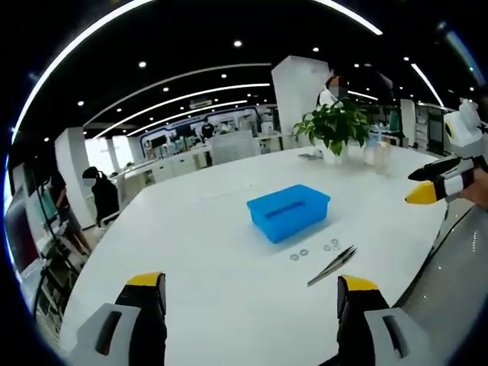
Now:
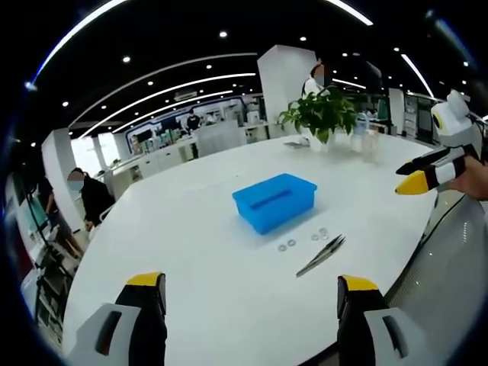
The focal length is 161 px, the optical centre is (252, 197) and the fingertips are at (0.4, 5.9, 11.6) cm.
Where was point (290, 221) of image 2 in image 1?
[303, 231]
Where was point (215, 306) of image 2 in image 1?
[222, 310]
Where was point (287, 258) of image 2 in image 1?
[298, 268]
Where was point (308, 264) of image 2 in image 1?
[319, 273]
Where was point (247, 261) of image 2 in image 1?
[258, 269]
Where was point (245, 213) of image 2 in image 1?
[258, 222]
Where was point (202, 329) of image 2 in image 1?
[207, 332]
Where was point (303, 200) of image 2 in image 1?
[315, 210]
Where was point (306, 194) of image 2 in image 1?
[319, 205]
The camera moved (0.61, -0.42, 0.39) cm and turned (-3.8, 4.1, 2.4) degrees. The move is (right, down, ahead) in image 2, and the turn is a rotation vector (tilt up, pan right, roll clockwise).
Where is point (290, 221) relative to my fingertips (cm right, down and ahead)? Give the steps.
Same point in image 1: (303, 231)
Lens distortion: small
With the camera's turn undone = (303, 231) rotated by (3.8, -4.1, -2.4) degrees = (291, 218)
Shift in y = 218 - 221 = -3 px, too small to triangulate
Estimated depth: about 34.2 cm
Right of the camera: about 8.3 cm
Down from the camera: about 5.2 cm
Offset = (right, down, depth) - fingertips = (8.3, 5.2, 34.2) - (0.4, 5.9, 11.6) = (7.9, -0.7, 22.6) cm
Would the fingertips close on that exact spot? no
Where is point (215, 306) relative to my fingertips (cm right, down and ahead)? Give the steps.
Same point in image 1: (222, 310)
Lens distortion: too large to triangulate
Estimated depth: about 19.7 cm
Right of the camera: about -5.6 cm
Down from the camera: about 16.2 cm
Offset = (right, down, depth) - fingertips = (-5.6, 16.2, 19.7) - (0.4, 5.9, 11.6) = (-6.0, 10.3, 8.1) cm
Would the fingertips close on that exact spot? no
